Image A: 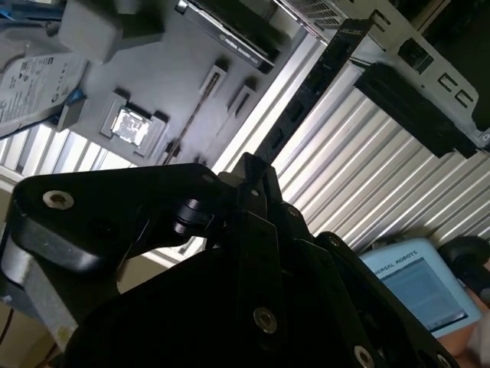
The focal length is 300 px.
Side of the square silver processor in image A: left.
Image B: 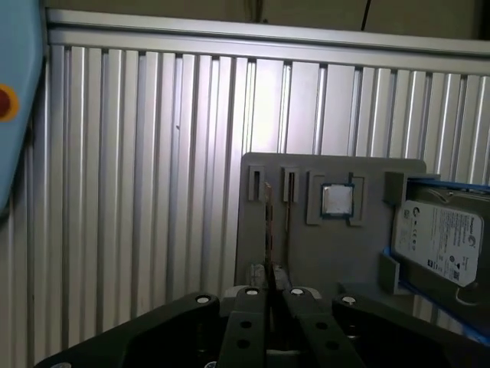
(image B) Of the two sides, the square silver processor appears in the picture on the right.
